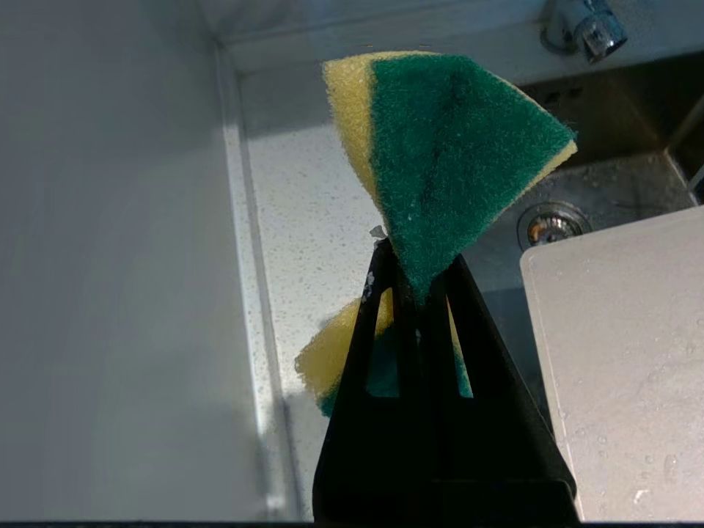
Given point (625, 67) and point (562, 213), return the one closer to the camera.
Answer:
point (625, 67)
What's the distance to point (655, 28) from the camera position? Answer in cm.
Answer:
61.4
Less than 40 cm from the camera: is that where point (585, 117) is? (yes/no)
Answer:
no
